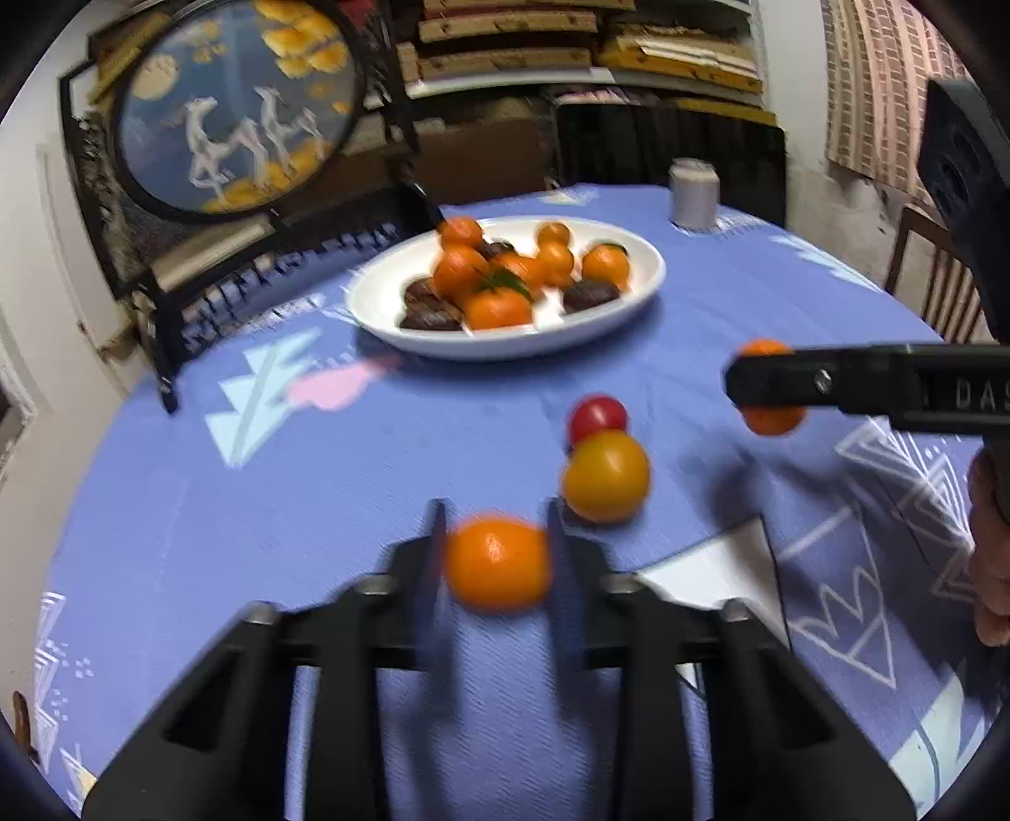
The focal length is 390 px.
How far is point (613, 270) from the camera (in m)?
0.264
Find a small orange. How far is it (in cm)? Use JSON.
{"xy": [497, 564], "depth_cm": 11.2}
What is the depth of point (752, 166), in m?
0.973
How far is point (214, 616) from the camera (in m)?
0.132
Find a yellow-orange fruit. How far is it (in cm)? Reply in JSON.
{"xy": [605, 477], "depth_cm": 13.9}
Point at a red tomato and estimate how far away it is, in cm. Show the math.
Location: (598, 417)
Edges: (567, 428), (624, 407)
Size in pixels = sqrt((624 - 567)^2 + (428 - 407)^2) = 61 px
Physical size: about 2.9 cm
Depth = focal length * physical size / size in pixels = 390 * 2.9 / 61 = 18.5 cm
